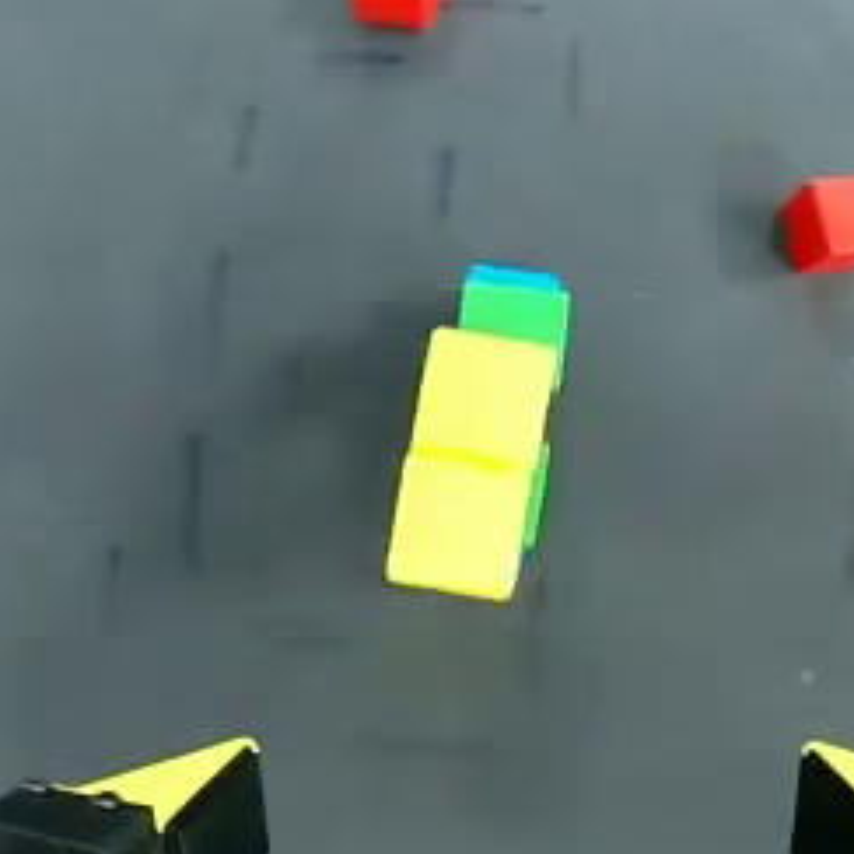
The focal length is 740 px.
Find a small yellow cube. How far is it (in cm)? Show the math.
Location: (481, 400)
Endpoints: (420, 386), (547, 411)
Apparent span = √((547 − 420)² + (411 − 386)²) = 129 px
True span ≈ 3.1 cm
Depth = focal length × true span / apparent span = 740 × 3.1 / 129 = 17.8 cm
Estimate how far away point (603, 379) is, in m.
0.269
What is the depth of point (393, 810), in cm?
25.7
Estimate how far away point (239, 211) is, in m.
0.258
